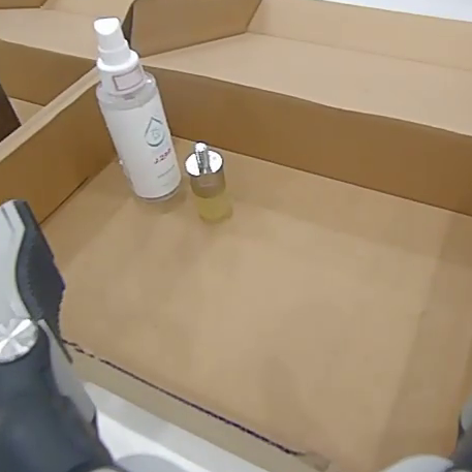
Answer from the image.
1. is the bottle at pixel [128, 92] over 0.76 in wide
yes
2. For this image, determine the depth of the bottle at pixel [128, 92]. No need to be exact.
I'd estimate 32 cm.
